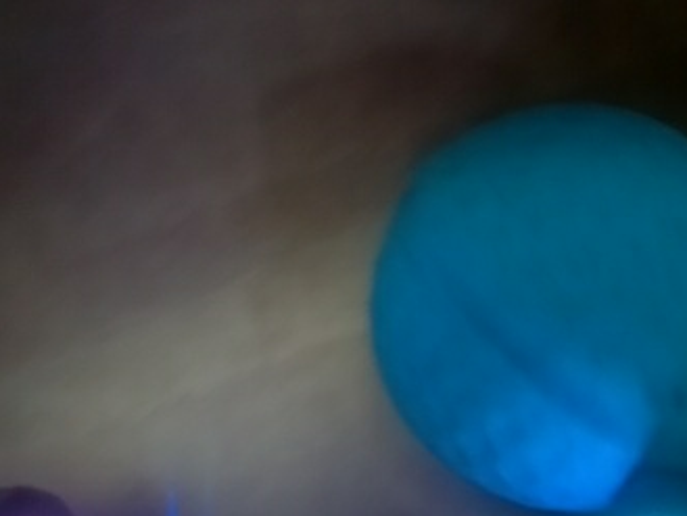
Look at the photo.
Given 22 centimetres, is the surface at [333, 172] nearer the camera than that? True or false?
True.

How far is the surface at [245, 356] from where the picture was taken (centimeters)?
Around 8.8 centimetres.

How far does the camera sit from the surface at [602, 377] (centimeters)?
Around 7.5 centimetres.

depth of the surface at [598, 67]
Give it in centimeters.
Around 9.4 centimetres.

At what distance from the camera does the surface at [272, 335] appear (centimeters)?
Around 8.8 centimetres.

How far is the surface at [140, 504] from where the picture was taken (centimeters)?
Around 8.4 centimetres.

